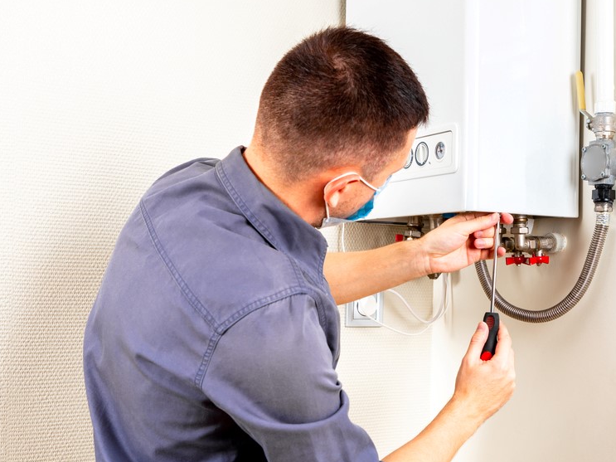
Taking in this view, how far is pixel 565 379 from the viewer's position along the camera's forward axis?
3.54 feet

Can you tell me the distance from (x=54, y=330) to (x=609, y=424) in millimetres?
854

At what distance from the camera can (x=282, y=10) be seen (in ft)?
4.16

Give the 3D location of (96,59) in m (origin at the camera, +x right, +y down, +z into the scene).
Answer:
(-0.34, -0.28, 1.09)

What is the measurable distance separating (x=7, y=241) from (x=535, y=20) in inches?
34.0

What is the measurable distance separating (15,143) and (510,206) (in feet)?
2.46

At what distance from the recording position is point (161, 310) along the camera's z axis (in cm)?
72

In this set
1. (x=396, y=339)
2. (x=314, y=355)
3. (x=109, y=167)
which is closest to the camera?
(x=314, y=355)

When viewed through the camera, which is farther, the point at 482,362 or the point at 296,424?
the point at 482,362

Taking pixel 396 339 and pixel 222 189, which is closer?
pixel 222 189

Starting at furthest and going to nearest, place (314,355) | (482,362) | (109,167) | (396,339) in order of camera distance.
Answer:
(396,339), (109,167), (482,362), (314,355)

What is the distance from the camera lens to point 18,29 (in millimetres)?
1030

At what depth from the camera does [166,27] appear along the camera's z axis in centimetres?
115

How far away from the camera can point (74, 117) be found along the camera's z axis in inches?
42.2

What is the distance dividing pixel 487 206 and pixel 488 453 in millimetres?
517

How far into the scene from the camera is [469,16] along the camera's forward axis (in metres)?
0.98

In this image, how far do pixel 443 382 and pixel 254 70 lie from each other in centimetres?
72

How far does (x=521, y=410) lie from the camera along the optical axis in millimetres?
1162

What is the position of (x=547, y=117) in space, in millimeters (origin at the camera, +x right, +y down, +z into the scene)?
(373, -177, 1023)

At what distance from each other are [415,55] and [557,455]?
70cm

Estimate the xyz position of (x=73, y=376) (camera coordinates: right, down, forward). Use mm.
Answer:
(-363, 225, 1062)

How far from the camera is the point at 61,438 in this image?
41.3 inches

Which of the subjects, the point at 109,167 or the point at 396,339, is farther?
the point at 396,339
